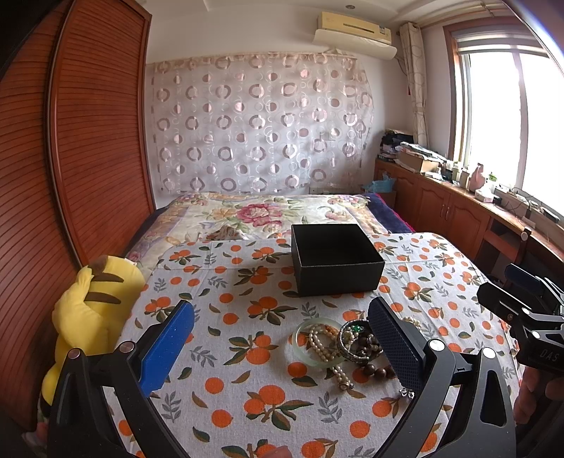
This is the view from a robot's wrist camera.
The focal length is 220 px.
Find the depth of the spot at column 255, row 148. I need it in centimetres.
199.5
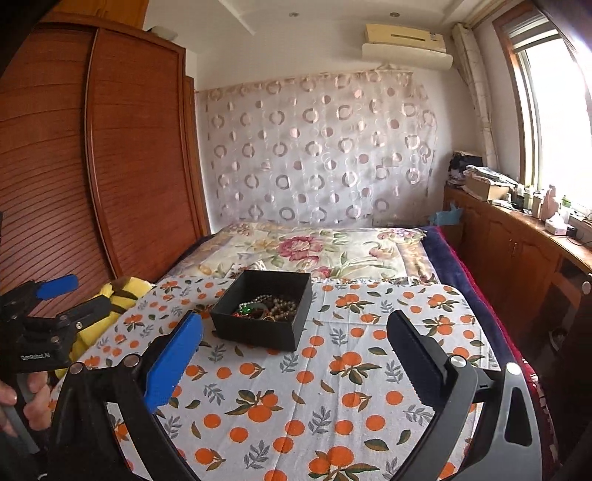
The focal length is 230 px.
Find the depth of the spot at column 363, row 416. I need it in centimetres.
19.4
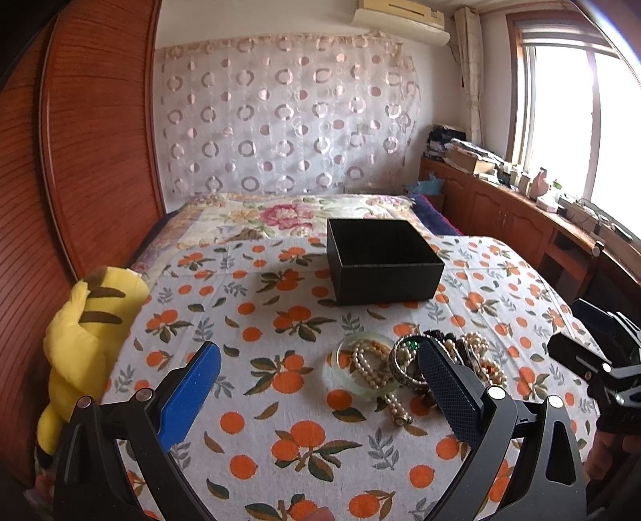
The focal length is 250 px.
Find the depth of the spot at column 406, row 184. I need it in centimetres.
217.1
